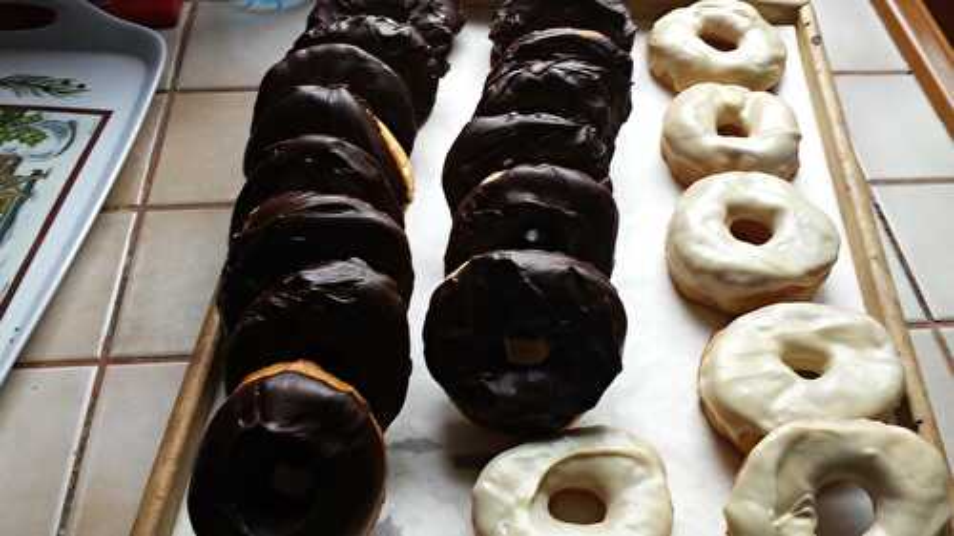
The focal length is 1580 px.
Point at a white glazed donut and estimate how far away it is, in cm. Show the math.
Location: (779, 359)
Opposite edges: (699, 384), (897, 355)
Apparent span = sqrt((897 - 699)**2 + (384 - 355)**2) = 200 px
True span ~ 8.9 cm
Depth = focal length * true span / apparent span = 1580 * 8.9 / 200 = 70.3 cm
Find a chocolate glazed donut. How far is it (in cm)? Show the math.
Location: (525, 340)
Opposite edges: (424, 344), (624, 334)
Apparent span = sqrt((624 - 424)**2 + (344 - 334)**2) = 200 px
True span ~ 8.7 cm
Depth = focal length * true span / apparent span = 1580 * 8.7 / 200 = 68.7 cm
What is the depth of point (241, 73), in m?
0.962
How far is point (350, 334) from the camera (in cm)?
66.2
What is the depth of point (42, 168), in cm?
87.3
